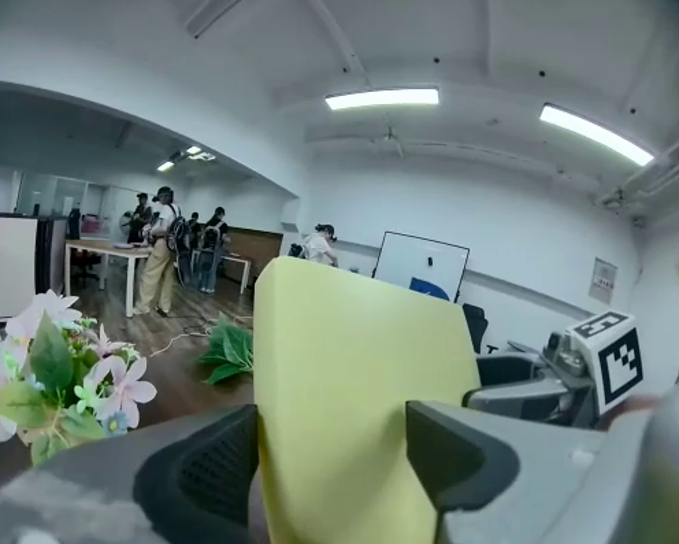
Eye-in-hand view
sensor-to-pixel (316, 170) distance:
3.76 m.
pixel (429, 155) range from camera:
2.91 m.
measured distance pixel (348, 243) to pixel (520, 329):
2.89 m.
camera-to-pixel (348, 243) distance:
3.44 m.
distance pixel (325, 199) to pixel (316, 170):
0.66 m.
